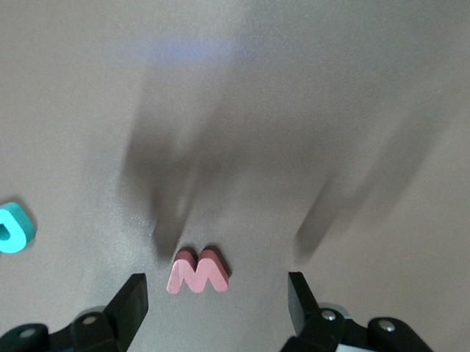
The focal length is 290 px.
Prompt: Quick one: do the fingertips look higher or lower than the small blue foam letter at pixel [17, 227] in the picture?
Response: lower

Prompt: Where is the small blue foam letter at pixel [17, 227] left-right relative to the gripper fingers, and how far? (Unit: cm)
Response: left by 10.4 cm

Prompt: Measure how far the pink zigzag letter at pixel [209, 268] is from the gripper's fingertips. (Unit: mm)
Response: 12 mm

